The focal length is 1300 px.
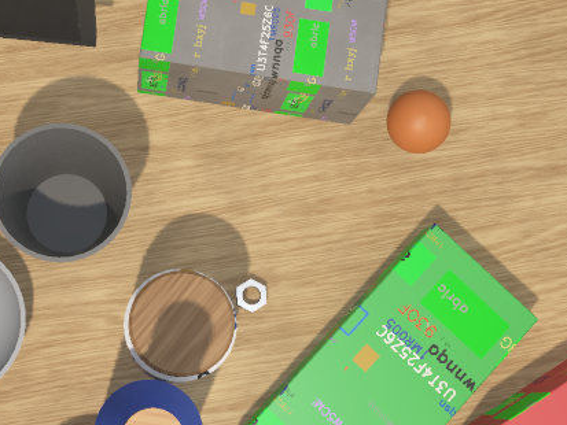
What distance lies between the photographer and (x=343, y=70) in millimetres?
800

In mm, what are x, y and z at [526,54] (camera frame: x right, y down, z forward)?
(169, -110, 915)

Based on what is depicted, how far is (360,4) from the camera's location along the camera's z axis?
0.81m

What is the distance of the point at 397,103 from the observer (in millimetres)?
866

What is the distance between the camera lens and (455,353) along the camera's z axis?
0.84m

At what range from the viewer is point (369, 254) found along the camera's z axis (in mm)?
881

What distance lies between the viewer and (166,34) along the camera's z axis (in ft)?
2.59

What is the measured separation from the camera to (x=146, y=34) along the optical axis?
2.585 feet

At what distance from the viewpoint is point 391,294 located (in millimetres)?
840

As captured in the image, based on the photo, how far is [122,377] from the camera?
33.42 inches
